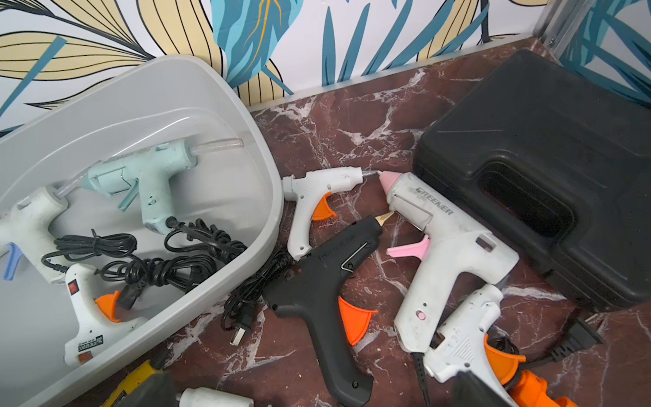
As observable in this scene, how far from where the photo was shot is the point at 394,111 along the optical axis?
0.44 m

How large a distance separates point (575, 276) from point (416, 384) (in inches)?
6.82

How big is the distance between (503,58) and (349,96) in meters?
0.23

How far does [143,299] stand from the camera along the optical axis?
339 millimetres

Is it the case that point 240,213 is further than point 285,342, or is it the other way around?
point 240,213

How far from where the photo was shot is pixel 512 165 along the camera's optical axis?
1.024 feet

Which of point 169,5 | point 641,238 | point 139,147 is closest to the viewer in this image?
point 641,238

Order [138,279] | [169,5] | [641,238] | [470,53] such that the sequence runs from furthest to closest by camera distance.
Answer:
[470,53]
[169,5]
[138,279]
[641,238]

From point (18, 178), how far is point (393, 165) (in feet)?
1.71

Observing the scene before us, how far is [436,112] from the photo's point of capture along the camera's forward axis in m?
0.43

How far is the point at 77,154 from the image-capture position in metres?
0.41

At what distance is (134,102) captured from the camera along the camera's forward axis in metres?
0.41

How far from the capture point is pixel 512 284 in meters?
0.32

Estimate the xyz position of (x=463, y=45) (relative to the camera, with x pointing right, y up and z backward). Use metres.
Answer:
(0.223, 0.238, -0.505)

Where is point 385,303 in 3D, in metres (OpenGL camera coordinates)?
(0.065, -0.104, -0.322)

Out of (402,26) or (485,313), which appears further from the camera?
(402,26)

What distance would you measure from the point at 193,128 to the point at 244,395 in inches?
13.86

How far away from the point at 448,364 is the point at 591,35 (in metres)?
0.49

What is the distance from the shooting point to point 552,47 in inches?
19.77

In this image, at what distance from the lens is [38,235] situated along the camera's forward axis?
14.17 inches

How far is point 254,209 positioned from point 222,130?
0.453 ft

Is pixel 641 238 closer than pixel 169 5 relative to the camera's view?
Yes

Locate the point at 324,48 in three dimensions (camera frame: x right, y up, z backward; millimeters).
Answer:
(-3, 215, -453)
